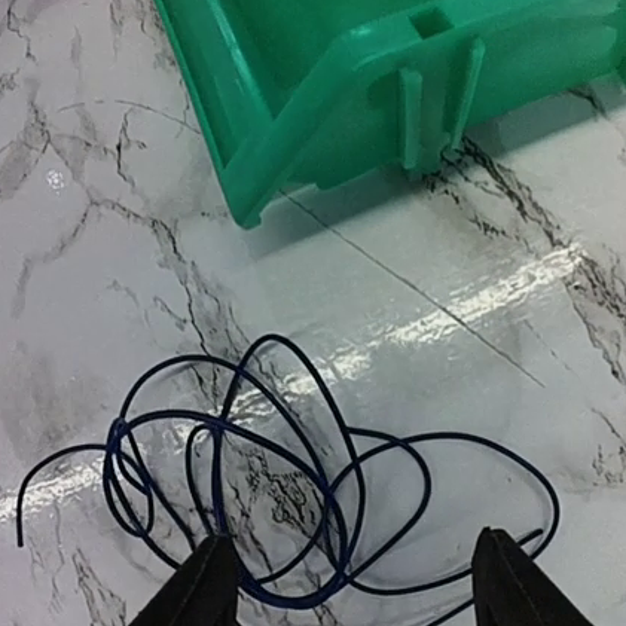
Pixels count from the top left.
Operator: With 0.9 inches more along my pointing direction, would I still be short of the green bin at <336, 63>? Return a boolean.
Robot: True
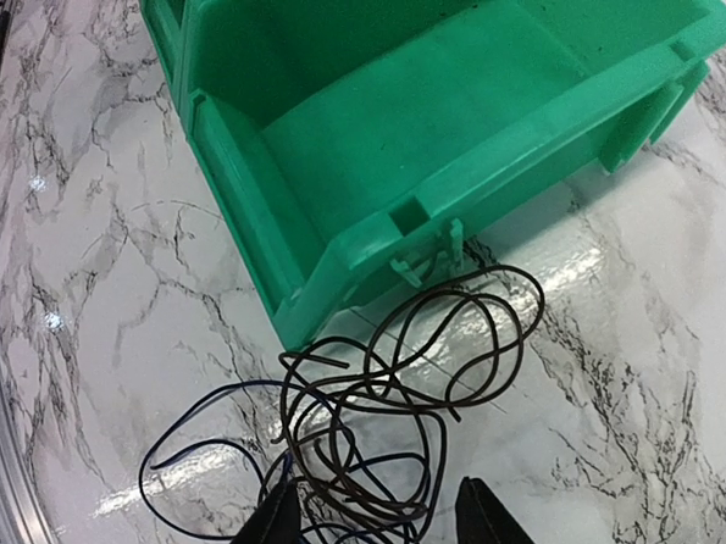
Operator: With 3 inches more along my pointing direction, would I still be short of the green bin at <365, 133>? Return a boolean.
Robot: True
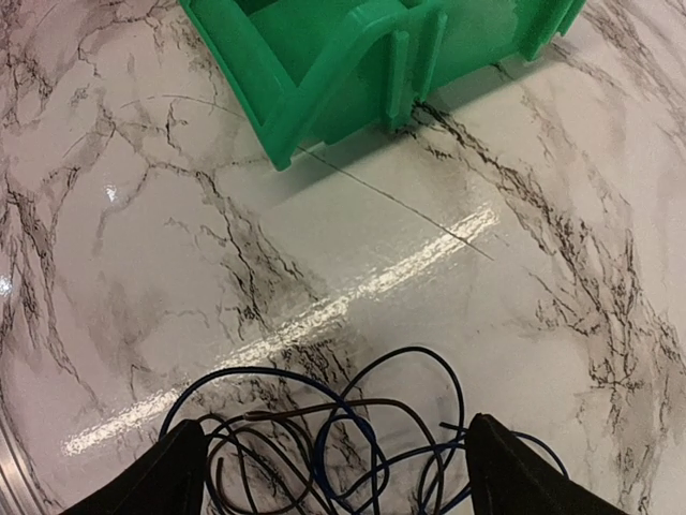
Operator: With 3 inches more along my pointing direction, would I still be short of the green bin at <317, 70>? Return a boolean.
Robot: False
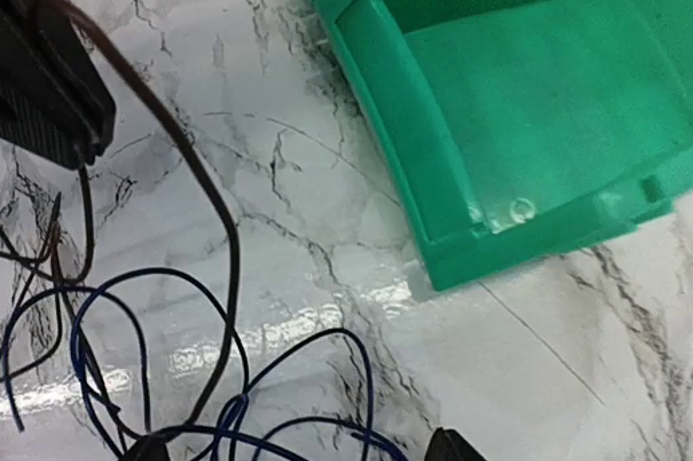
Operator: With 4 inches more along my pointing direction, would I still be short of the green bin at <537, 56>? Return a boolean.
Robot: True
